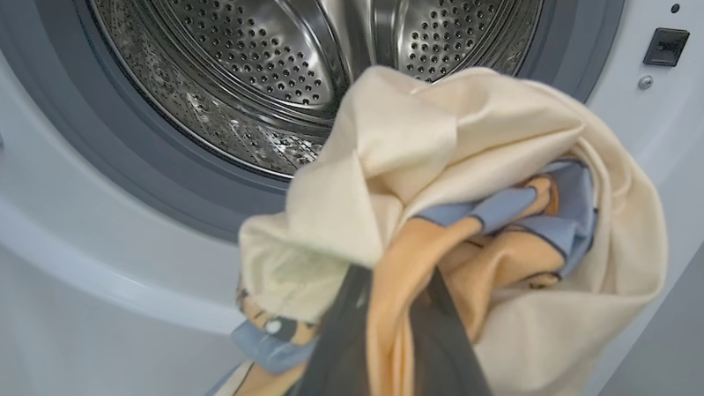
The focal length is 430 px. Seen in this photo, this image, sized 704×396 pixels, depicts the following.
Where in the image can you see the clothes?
(460, 145)

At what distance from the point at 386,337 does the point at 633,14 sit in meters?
0.239

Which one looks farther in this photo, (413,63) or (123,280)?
(413,63)

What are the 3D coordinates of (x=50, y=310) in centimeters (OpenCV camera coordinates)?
(-20.5, 7.7, 31.9)

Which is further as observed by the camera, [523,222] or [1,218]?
[1,218]

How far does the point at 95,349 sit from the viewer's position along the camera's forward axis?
1.143 ft

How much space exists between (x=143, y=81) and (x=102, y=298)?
15.3cm

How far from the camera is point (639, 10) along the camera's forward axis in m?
0.212

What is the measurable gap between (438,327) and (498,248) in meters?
0.027

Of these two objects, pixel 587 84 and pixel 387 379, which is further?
pixel 587 84

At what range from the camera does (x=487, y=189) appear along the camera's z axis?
9.3 cm

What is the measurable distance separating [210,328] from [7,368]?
0.165 metres

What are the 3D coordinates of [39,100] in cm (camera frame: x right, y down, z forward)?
(-16.4, -5.1, 24.0)

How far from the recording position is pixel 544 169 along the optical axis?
10.0 cm

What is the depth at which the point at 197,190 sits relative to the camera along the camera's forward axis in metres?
0.295

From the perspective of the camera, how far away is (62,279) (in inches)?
11.85

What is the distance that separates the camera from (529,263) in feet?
0.296

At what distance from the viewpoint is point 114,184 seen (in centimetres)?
27.8
